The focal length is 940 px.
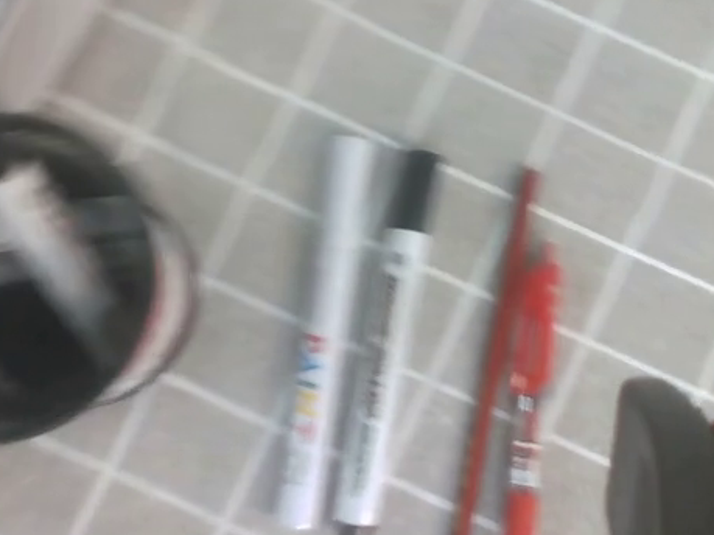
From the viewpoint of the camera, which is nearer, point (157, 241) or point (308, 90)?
point (157, 241)

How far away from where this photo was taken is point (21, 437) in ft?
0.878

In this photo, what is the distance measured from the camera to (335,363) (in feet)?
1.148

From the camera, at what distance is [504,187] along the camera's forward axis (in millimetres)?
367

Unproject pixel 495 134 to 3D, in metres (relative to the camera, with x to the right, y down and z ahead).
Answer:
(0.054, -0.052, 0.369)

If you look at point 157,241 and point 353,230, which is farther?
point 353,230

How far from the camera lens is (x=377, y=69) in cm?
37.0

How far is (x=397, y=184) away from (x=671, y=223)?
0.354 feet

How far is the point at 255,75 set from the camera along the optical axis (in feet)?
1.208

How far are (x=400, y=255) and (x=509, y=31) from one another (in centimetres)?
10.2

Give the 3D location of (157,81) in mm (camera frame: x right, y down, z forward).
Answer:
(-77, -72, 367)

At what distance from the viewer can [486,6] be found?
37.4 centimetres

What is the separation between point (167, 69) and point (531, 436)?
0.198 m

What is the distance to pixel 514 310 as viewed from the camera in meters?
0.359

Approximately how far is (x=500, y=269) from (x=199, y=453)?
13.4cm

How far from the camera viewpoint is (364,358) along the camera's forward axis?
0.352m

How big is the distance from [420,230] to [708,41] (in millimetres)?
140

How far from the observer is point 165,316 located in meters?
0.302

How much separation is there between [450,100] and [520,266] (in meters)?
0.071

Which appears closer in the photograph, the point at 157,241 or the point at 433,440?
the point at 157,241

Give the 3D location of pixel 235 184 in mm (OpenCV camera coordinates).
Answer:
(-47, -32, 364)
